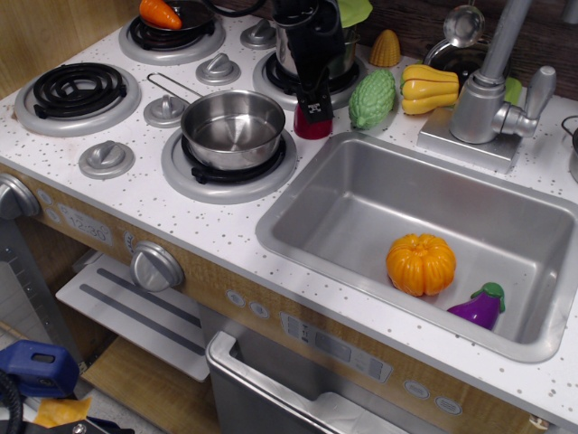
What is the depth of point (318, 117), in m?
0.530
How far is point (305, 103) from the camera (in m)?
0.501
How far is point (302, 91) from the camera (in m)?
0.494
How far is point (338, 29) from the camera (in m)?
0.467
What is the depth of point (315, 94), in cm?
49.2
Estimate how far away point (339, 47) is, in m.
0.483
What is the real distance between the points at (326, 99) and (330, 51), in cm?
4.1
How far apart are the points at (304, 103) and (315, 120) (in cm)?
3.6
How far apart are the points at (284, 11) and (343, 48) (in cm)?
6.3
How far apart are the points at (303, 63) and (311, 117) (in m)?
0.056
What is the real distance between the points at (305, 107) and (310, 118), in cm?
2.0
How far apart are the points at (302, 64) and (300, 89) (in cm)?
2.1
